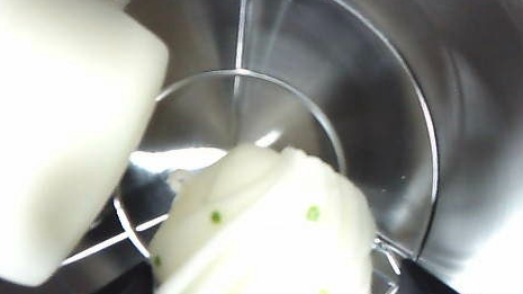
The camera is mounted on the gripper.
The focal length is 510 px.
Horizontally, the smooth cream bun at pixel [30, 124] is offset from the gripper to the left.
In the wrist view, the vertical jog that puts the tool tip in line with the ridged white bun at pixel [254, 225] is two centimetres up.
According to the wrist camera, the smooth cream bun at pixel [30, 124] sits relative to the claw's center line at five centimetres up.
